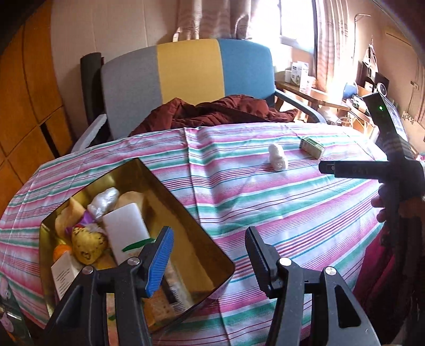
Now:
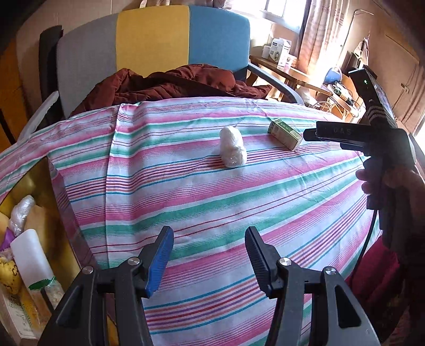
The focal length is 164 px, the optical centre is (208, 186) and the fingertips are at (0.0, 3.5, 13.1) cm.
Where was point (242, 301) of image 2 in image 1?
[296, 250]
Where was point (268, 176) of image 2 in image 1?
[303, 176]
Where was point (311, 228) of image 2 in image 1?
[336, 208]
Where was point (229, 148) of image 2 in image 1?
[276, 157]
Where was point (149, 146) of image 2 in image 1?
[220, 157]
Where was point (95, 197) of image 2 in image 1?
[184, 189]
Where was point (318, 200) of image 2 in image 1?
[340, 191]
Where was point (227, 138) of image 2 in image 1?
[273, 151]
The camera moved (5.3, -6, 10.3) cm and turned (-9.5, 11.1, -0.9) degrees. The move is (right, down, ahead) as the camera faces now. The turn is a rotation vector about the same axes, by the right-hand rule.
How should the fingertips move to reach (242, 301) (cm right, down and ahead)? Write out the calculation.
In image 1: (296, 250)
Lens distortion: too large to triangulate
Depth by eye ~ 14.0 cm
Right of the camera ~ 3.6 cm
Down from the camera ~ 12.2 cm
From the fingertips = (right, down, depth) - fingertips = (3.6, 12.2, 14.0) - (0.0, 3.5, 13.1) = (3.6, 8.7, 0.9) cm
Between the fingers? no
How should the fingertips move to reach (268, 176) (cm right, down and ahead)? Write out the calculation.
In image 1: (303, 176)
Lens distortion: large, but it has little effect on this depth
Without the rotation = (303, 176) rotated by (9.5, -11.1, 0.9) degrees = (266, 151)
Shift in y = 151 - 176 = -25 px
Pixels from centre = 151 - 186 = -35 px
Depth = (focal length * move down - pixels from centre * move ahead) / shift = (164 * (-6) - (-35) * 10.3) / (-25) = (-984 - (-360.5)) / (-25) = -623.5 / (-25) = 24.9 cm
Right of the camera ~ 9.5 cm
Down from the camera ~ -1.5 cm
From the fingertips = (right, down, depth) - fingertips = (9.5, -1.5, 24.9) - (0.0, 3.5, 13.1) = (9.5, -5.0, 11.8) cm
Between the fingers? no
